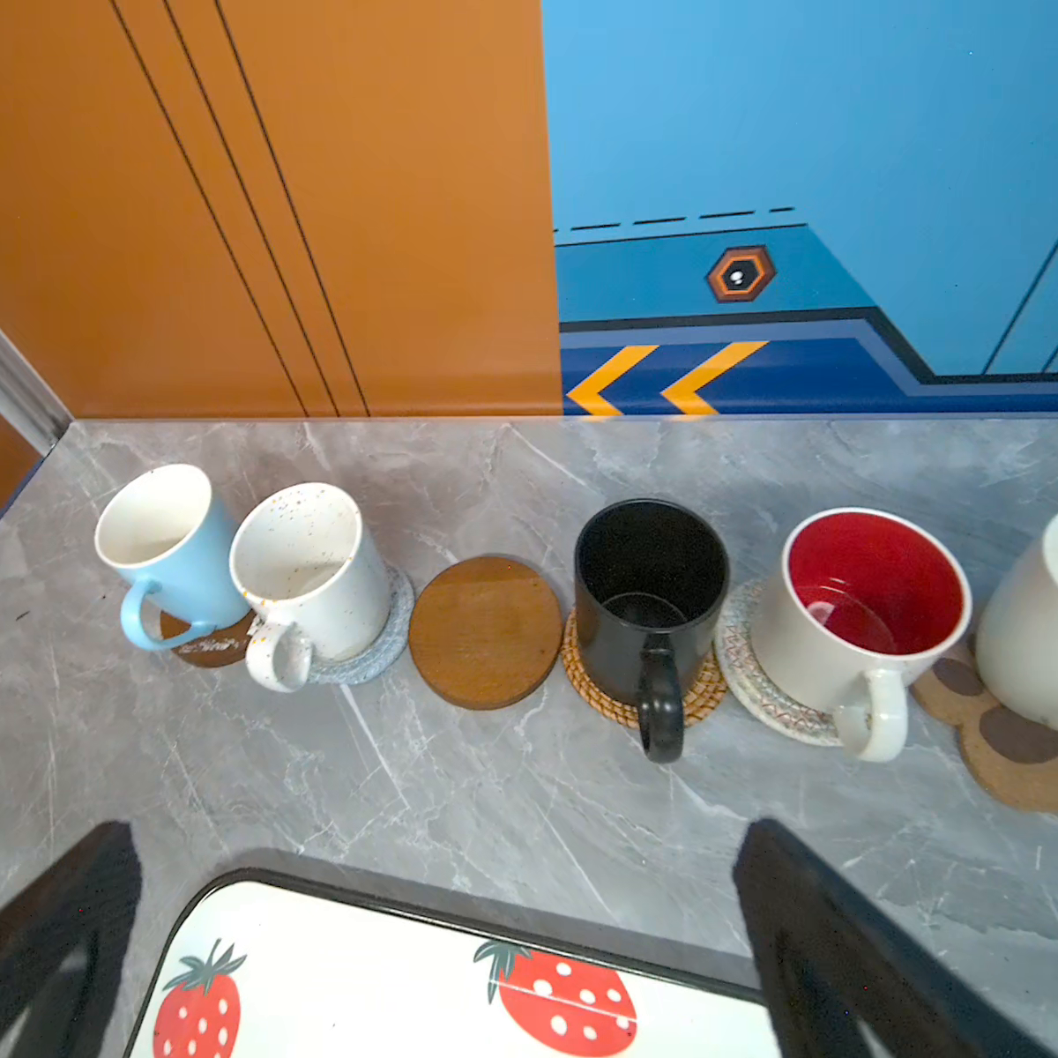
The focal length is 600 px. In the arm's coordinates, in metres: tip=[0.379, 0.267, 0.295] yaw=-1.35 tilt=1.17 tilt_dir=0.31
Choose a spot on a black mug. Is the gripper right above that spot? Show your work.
Black mug: at (649, 587)
Spot straight below the gripper: (555, 979)
Offset right in the picture ~ 0.089 m
Offset up in the picture ~ 0.196 m
Picture right, in the arm's axes = (cos(yaw), sin(yaw)) = (cos(-1.35), sin(-1.35)) = (0.219, -0.976)
Picture up, in the arm's axes = (-sin(yaw), cos(yaw)) = (0.976, 0.219)
Move = offset right * picture right + offset up * picture up = 0.089 * (0.219, -0.976) + 0.196 * (0.976, 0.219) = (0.211, -0.044) m
New position = tip + move = (0.379, 0.267) + (0.211, -0.044) = (0.590, 0.223) m
Distance to move = sqrt(0.211**2 + (-0.044)**2) = 0.216 m
Lined up (within 0.02 m)? 0.216 >= 0.02, so no
